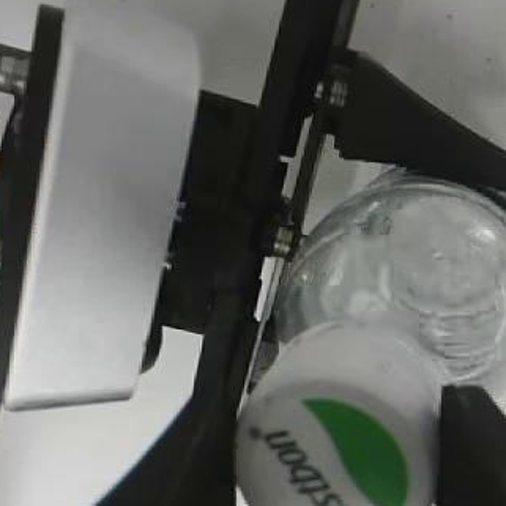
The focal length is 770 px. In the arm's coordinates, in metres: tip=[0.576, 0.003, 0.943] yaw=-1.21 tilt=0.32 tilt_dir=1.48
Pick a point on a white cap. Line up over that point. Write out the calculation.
White cap: at (336, 467)
Going straight down, the gripper lands at: (340, 444)
Gap right in the picture ≈ 0.001 m
Gap up in the picture ≈ 0.001 m
Picture right, in the arm's axes = (cos(yaw), sin(yaw)) = (cos(-1.21), sin(-1.21)) = (0.353, -0.936)
Picture up, in the arm's axes = (-sin(yaw), cos(yaw)) = (0.936, 0.353)
Move = gap right × picture right + gap up × picture up = 0.001 × (0.353, -0.936) + 0.001 × (0.936, 0.353) = (0.001, -0.001) m
Goal = tip + move = (0.576, 0.003) + (0.001, -0.001) = (0.577, 0.002) m
Length of the move = √(0.001² + (-0.001)²) = 0.001 m
Already lined up (within 0.02 m)? 0.001 < 0.02, so yes
